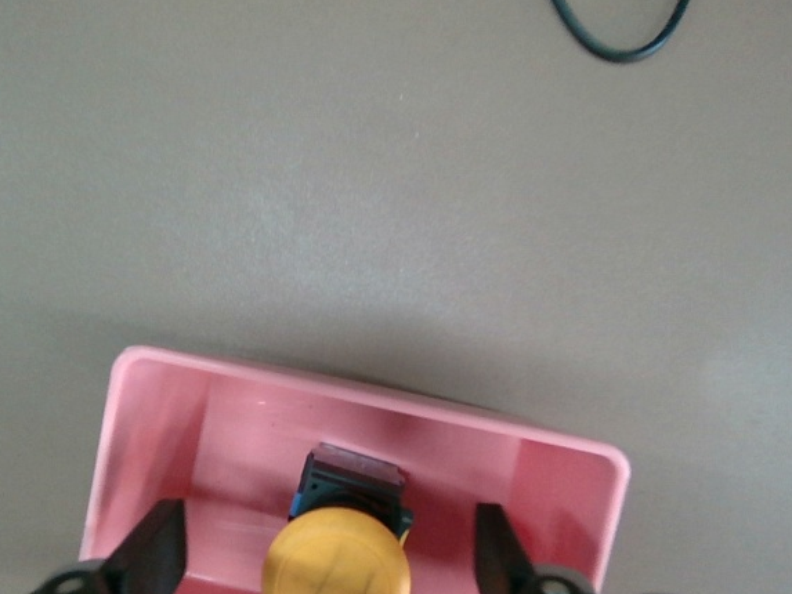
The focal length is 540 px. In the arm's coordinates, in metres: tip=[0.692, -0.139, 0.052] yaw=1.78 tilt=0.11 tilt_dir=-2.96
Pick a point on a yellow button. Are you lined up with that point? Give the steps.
Yellow button: pixel (337, 587)
Where the gripper would land: (334, 519)
Gap right in the image ≈ 0.001 m
Gap up in the image ≈ -0.007 m
Image right, in the arm's axes = (cos(yaw), sin(yaw)) = (cos(1.78), sin(1.78)) = (-0.208, 0.978)
Image up, in the arm's axes = (-sin(yaw), cos(yaw)) = (-0.978, -0.208)
Move = gap right * image right + gap up * image up = 0.001 * (-0.208, 0.978) + (-0.007) * (-0.978, -0.208) = (0.007, 0.002) m
Target = tip + move = (0.692, -0.139) + (0.007, 0.002) = (0.699, -0.137) m
Distance to move = sqrt(0.007^2 + 0.002^2) = 0.007 m
Lined up (within 0.02 m)? 0.007 < 0.02, so yes
